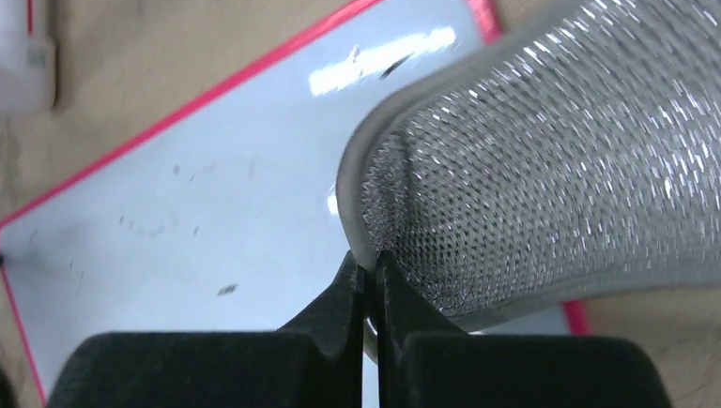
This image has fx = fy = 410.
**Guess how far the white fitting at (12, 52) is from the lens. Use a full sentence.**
The depth of the white fitting at (12, 52) is 0.249 metres.

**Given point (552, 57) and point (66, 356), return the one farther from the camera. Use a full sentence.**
Out of point (552, 57) and point (66, 356), the one further from the camera is point (66, 356).

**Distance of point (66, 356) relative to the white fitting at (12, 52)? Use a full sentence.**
The distance of the white fitting at (12, 52) from point (66, 356) is about 0.220 metres.

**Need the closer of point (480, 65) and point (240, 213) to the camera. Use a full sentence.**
Comparing point (480, 65) and point (240, 213), the smaller distance from the camera belongs to point (480, 65).

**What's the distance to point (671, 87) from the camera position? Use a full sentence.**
Measured from the camera, point (671, 87) is 0.110 metres away.

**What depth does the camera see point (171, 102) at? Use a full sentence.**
Point (171, 102) has a depth from the camera of 0.220 metres.

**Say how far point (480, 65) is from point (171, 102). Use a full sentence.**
From point (480, 65) to point (171, 102) it is 0.164 metres.

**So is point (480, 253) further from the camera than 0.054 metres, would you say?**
Yep

